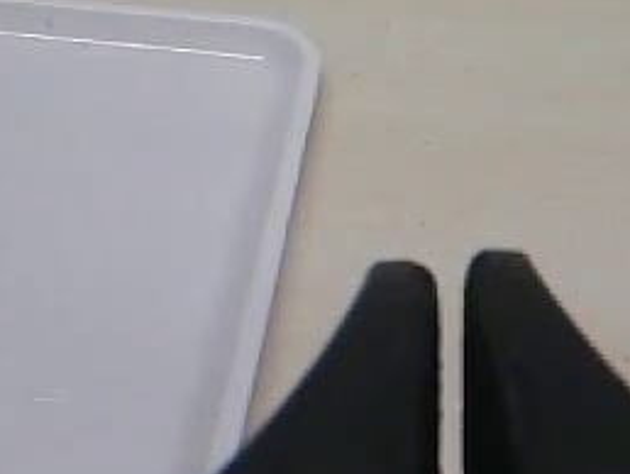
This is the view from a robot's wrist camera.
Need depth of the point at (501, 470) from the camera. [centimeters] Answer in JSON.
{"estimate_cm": 9.1}
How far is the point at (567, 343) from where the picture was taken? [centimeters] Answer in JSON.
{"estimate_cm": 9.5}
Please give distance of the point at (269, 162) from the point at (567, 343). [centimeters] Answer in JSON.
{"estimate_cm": 33.1}
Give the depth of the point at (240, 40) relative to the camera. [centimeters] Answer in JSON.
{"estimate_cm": 47.0}
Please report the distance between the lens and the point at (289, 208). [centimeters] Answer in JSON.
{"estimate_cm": 40.1}
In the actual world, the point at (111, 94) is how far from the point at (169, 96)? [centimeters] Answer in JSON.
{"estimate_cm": 2.1}
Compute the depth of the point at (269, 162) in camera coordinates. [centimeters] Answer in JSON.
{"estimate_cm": 42.2}
